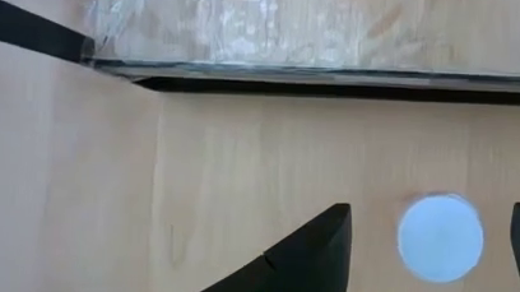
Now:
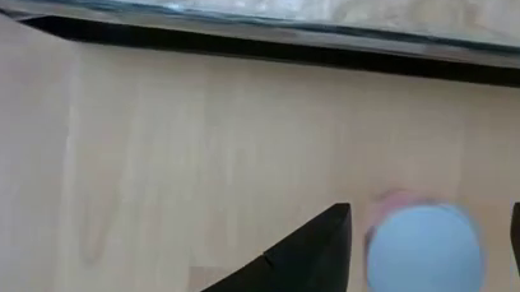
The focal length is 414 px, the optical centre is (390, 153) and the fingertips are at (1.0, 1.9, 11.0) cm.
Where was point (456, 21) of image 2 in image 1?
[452, 60]
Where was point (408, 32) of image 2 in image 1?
[417, 71]
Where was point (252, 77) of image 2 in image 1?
[300, 110]
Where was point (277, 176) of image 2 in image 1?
[321, 186]
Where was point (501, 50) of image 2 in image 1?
[488, 79]
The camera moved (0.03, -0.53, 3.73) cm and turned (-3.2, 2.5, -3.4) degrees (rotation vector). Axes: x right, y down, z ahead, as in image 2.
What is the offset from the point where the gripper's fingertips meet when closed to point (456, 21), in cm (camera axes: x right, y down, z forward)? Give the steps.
Match in image 1: (452, 60)
Lens distortion: small
Without the rotation = (452, 60) rotated by (3.2, -2.5, 3.4) degrees = (441, 39)
Parallax in y = 39 - 21 = 18 px
Pixels from centre = 39 - 153 = -114 px
Depth = (focal length * move down - pixels from centre * move ahead) / parallax = (414 * (-0.53) - (-114) * 3.73) / 18 = (-219.42 - (-425.22)) / 18 = 205.8 / 18 = 11.4 cm
Right of the camera = (x - centre x) * depth / focal length = (456 - 390) * 11.4 / 414 = 1.8 cm
Down from the camera = (y - centre y) * depth / focal length = (21 - 153) * 11.4 / 414 = -3.6 cm
Offset = (right, down, depth) - fingertips = (1.8, -3.6, 11.4) - (1.0, 1.9, 11.0) = (0.8, -5.5, 0.4) cm
Between the fingers? no
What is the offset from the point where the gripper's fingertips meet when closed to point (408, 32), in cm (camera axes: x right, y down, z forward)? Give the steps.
Match in image 1: (417, 71)
Lens distortion: small
Without the rotation = (417, 71) rotated by (3.2, -2.5, 3.4) degrees = (405, 48)
Parallax in y = 48 - 32 = 16 px
Pixels from centre = 48 - 153 = -105 px
Depth = (focal length * move down - pixels from centre * move ahead) / parallax = (414 * (-0.53) - (-105) * 3.73) / 16 = (-219.42 - (-391.65)) / 16 = 172.23 / 16 = 10.8 cm
Right of the camera = (x - centre x) * depth / focal length = (408 - 390) * 10.8 / 414 = 0.5 cm
Down from the camera = (y - centre y) * depth / focal length = (32 - 153) * 10.8 / 414 = -3.2 cm
Offset = (right, down, depth) - fingertips = (0.5, -3.2, 10.8) - (1.0, 1.9, 11.0) = (-0.5, -5.1, -0.2) cm
Between the fingers? no
